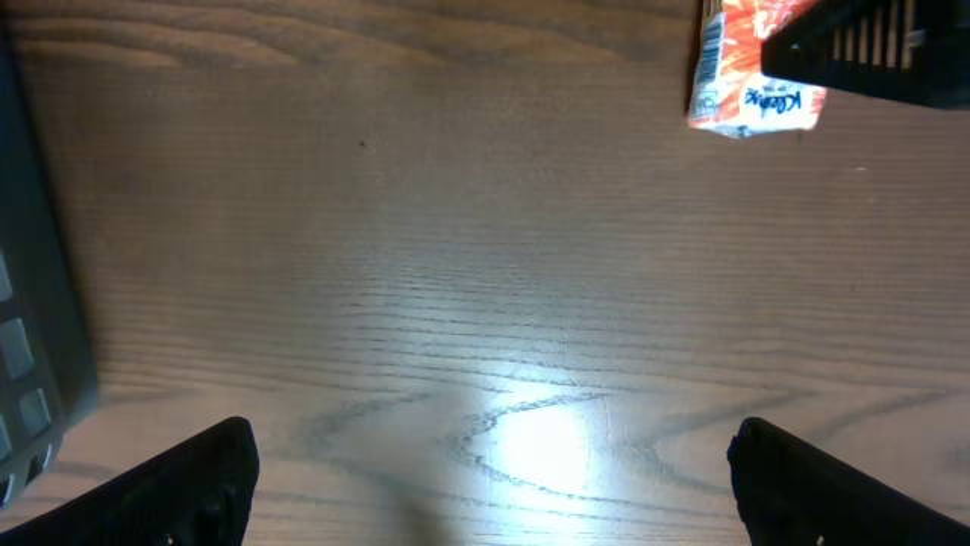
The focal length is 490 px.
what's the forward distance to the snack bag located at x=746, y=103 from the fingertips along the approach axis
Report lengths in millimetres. 173 mm from the fingertips.
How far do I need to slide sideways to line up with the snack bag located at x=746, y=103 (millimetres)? I'd say 122 mm to the right.
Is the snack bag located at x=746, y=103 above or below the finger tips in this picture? The snack bag located at x=746, y=103 appears above the finger tips in the picture.
